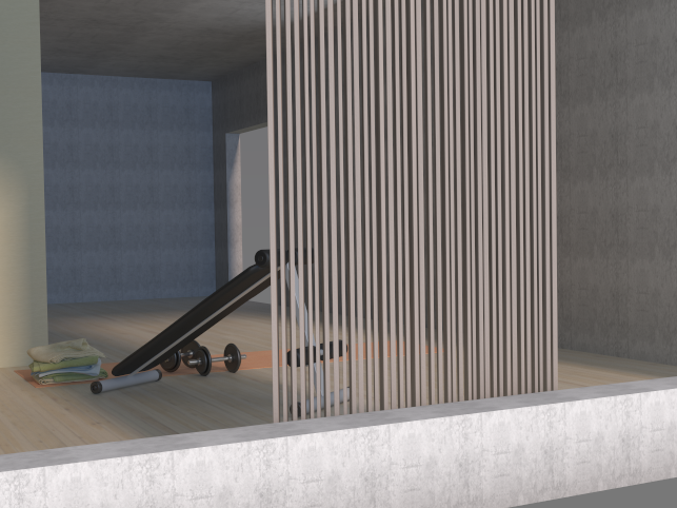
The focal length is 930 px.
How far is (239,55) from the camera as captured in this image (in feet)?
33.6

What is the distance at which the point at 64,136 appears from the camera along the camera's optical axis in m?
11.1

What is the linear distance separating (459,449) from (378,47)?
1.27 metres

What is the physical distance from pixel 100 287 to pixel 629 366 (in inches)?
291

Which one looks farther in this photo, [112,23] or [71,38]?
[71,38]

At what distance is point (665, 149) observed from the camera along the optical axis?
221 inches

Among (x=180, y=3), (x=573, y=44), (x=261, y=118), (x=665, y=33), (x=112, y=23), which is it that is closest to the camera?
(x=665, y=33)

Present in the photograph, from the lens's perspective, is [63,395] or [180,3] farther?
[180,3]

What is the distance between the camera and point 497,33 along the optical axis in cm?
318

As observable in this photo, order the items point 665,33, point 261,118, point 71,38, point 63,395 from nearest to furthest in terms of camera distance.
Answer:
point 63,395
point 665,33
point 71,38
point 261,118

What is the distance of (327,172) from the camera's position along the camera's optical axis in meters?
9.28

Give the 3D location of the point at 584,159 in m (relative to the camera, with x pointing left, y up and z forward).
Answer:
(-1.60, 0.61, 6.18)

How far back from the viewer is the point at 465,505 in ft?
9.48

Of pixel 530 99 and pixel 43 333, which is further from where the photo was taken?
pixel 43 333

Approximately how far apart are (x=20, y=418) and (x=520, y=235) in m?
2.41

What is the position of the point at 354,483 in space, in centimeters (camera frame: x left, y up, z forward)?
(-4, -66, 270)

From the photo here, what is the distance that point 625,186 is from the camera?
588cm

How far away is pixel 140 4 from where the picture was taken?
25.8 ft

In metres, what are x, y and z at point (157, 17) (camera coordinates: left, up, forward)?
(1.63, 2.12, 8.33)

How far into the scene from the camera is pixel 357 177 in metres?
2.93

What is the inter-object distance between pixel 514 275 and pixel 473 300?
19 cm

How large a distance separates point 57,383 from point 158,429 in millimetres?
1440

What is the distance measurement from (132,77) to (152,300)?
110 inches
